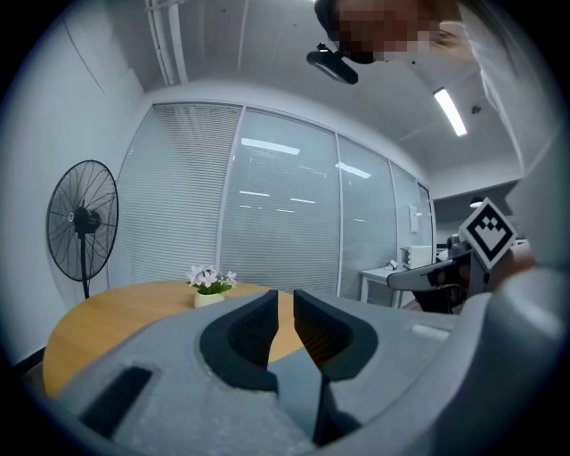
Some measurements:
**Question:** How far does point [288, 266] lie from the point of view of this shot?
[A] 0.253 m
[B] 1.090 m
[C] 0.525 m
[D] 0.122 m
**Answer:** B

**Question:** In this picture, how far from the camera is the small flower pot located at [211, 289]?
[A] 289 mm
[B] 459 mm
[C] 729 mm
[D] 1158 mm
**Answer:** B

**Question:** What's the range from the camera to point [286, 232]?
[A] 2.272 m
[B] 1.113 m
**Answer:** B

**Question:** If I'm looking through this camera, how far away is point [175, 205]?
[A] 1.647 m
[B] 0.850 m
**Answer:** B

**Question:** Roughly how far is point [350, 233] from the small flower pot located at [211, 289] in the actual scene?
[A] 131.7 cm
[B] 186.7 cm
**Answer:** A

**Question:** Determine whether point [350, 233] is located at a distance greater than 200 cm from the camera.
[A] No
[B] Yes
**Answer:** A

